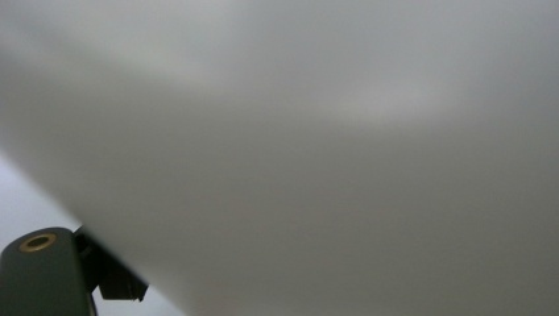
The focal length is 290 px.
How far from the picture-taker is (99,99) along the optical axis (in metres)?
0.09

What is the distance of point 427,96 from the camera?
0.278 ft

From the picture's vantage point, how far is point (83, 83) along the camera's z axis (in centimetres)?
9.4

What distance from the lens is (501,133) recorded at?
0.08m

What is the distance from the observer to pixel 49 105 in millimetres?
93

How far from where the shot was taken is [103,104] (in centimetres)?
9.1

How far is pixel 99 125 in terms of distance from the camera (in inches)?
3.46
